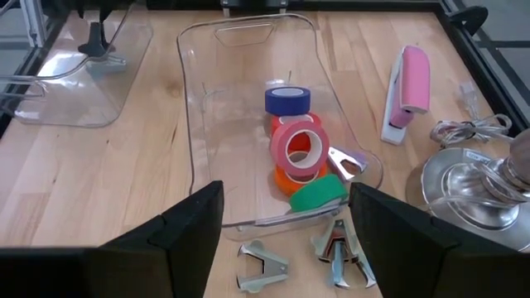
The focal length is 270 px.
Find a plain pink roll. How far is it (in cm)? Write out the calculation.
Pixel: (306, 166)
Opposite edges: (270, 148), (328, 148)
Size in pixels = 328 - 270 = 58 px
True size ≈ 6.4 cm
Depth = focal length * true size / size in pixels = 270 * 6.4 / 58 = 29.8 cm
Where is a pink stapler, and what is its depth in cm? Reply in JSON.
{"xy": [409, 85], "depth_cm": 33.8}
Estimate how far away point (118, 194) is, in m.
0.324
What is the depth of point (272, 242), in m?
0.301
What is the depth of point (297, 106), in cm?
34.5
